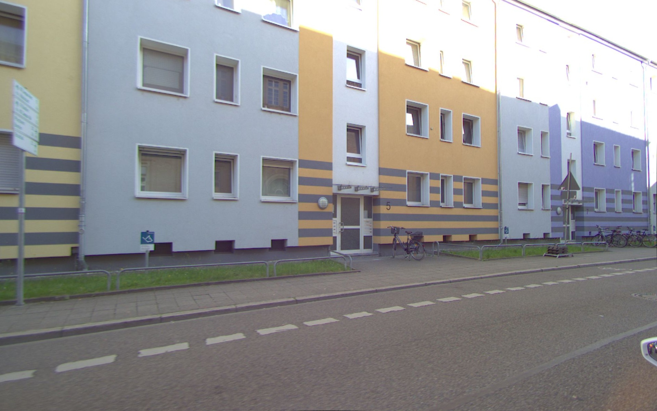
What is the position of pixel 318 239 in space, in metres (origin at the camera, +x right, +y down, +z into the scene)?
(-0.42, 1.02, 11.44)

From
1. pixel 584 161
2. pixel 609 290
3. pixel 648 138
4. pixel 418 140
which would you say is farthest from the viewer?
pixel 648 138

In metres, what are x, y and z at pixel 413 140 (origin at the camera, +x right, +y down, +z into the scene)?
(3.40, -2.64, 13.80)

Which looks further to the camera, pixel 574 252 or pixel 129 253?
pixel 574 252

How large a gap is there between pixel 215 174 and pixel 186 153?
113 centimetres

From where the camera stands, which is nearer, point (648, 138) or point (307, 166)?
point (307, 166)

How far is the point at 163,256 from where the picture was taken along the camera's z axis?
30.3 feet

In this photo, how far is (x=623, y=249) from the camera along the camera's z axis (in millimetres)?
15516

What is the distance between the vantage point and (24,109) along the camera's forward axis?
5.75 meters

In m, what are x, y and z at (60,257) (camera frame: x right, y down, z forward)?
(-6.50, 1.14, 8.10)

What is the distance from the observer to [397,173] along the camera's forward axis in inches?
524

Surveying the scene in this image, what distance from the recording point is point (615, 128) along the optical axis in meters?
21.9

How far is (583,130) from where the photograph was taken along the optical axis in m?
20.1

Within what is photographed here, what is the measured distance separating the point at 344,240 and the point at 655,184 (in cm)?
2585

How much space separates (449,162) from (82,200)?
43.4ft

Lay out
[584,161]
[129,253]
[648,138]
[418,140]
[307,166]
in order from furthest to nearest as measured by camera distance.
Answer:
[648,138] > [584,161] > [418,140] > [307,166] > [129,253]

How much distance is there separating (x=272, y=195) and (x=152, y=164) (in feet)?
11.7

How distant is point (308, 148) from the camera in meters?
11.4

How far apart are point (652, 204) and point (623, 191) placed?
4.72 meters

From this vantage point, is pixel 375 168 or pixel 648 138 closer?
pixel 375 168

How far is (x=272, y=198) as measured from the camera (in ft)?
36.3

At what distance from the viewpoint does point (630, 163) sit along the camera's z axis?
23.3 m

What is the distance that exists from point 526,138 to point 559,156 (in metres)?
2.96
